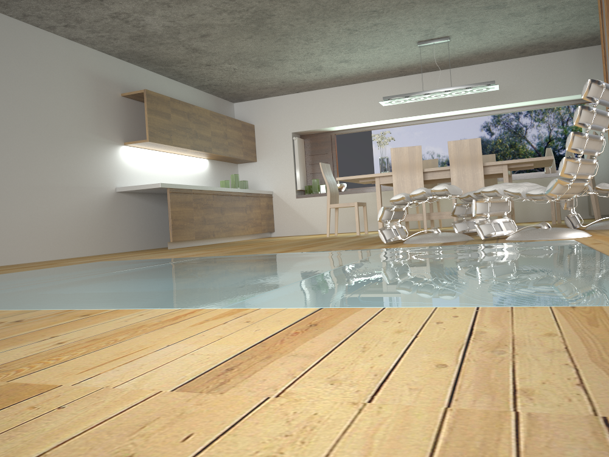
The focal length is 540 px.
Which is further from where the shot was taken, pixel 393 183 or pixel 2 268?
pixel 393 183

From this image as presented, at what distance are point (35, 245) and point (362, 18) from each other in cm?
423

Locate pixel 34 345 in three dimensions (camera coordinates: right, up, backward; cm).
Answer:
(-56, -24, -112)

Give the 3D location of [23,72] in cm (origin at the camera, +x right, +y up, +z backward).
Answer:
(-285, 158, -540)

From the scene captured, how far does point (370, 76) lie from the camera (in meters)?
8.49

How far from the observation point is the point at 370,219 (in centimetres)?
886

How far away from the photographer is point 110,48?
6374 millimetres

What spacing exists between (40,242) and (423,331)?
5357 mm

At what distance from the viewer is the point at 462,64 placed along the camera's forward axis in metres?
8.14

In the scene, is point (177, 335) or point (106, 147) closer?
point (177, 335)

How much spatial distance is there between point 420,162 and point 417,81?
2.78 m

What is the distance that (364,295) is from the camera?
1531 mm

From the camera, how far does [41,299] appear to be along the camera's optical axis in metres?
1.99

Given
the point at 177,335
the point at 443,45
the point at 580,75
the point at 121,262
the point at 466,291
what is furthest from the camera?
the point at 580,75

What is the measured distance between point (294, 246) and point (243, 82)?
4194 mm

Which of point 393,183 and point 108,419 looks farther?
point 393,183

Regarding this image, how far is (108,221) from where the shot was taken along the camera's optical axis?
6.46 meters

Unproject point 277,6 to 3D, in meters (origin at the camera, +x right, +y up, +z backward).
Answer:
(-0.27, 2.28, -5.47)

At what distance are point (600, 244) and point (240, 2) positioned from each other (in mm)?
4042

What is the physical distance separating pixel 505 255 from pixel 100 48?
5586mm

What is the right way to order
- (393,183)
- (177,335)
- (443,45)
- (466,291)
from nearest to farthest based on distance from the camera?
(177,335) < (466,291) < (393,183) < (443,45)

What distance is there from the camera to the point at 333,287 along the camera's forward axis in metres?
1.76

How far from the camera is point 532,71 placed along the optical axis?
26.0 feet
